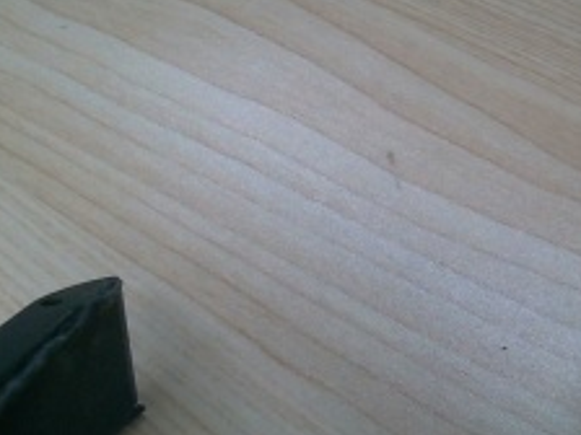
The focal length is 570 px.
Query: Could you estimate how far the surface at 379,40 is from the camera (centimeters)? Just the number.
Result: 13.5
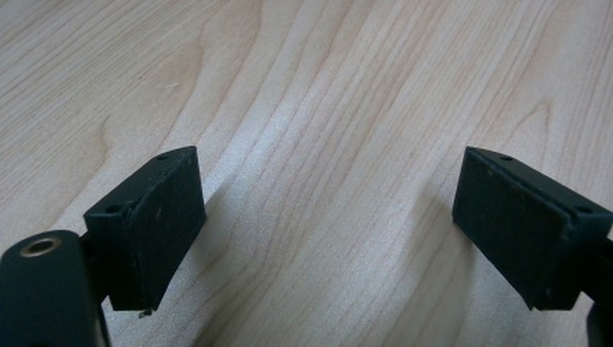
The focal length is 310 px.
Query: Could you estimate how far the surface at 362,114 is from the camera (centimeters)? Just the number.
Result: 11.5
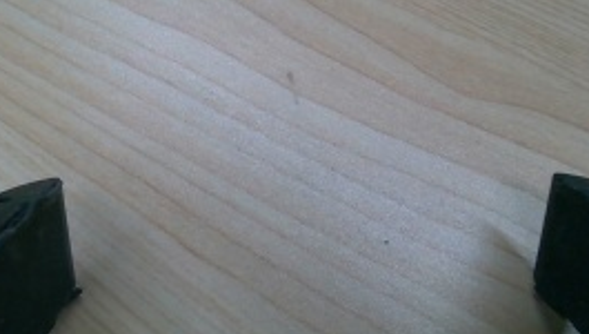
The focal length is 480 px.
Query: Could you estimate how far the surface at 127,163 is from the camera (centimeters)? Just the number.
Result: 10.5
